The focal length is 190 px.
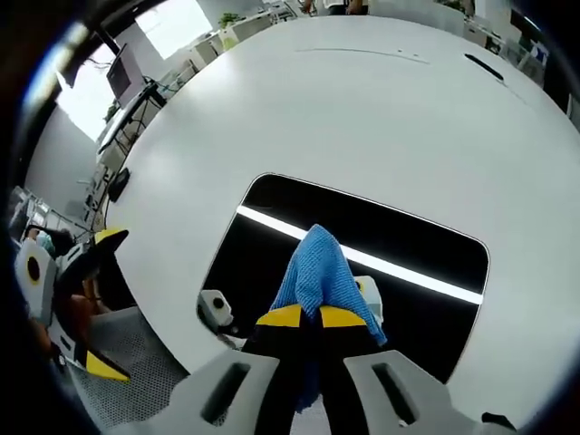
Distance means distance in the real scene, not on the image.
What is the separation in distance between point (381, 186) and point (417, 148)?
0.06m

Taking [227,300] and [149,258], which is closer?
[227,300]

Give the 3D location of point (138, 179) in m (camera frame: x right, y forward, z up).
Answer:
(-0.354, 0.299, 0.087)

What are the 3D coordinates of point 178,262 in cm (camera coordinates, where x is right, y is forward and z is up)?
(-13.7, 18.1, -4.9)

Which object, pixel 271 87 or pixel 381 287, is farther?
pixel 271 87

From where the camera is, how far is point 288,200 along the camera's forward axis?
0.542ft

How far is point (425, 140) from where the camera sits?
154 millimetres

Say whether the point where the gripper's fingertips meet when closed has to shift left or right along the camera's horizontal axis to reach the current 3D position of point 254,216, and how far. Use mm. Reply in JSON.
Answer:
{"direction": "left", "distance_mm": 52}

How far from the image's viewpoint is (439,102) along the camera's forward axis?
16.7 centimetres

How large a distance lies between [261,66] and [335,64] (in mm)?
172

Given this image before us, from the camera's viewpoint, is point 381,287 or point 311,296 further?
point 381,287

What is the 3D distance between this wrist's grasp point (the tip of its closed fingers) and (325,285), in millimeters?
32

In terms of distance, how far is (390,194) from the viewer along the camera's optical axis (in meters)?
0.14

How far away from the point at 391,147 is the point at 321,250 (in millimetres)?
128

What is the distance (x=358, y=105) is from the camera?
19.1cm

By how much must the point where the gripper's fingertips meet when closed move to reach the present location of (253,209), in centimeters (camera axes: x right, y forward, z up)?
(-5.4, 4.5, 6.4)

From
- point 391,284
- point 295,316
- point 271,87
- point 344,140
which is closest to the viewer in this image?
point 295,316

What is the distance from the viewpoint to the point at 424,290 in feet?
0.36

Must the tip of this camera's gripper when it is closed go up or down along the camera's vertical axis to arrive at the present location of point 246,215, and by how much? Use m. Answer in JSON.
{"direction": "up", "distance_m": 0.059}

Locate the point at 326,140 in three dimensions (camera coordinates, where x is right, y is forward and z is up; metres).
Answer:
(0.028, 0.182, 0.080)

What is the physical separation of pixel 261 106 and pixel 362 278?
10.03 inches

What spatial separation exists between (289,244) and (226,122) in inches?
8.59

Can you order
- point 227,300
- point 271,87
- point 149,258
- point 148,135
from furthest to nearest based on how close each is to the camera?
point 148,135
point 271,87
point 149,258
point 227,300

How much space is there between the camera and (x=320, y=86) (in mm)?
223

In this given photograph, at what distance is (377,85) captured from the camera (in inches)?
7.86

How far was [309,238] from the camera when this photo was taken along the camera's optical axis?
117mm
